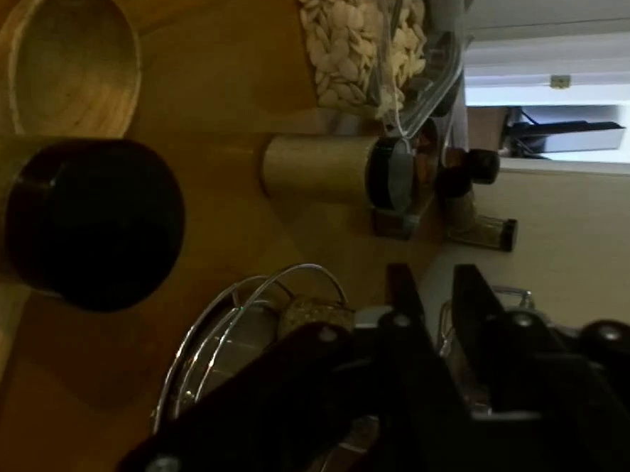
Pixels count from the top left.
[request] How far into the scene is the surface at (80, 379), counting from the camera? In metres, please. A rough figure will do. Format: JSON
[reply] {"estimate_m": 0.24}
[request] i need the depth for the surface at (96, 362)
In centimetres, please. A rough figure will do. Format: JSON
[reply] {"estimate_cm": 24}
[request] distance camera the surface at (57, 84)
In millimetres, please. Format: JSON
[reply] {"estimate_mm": 210}
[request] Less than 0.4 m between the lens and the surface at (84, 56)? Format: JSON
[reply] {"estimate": true}
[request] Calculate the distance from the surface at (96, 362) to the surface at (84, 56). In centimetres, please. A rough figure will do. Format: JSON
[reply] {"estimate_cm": 13}
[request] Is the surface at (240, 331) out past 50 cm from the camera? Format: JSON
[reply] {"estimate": false}
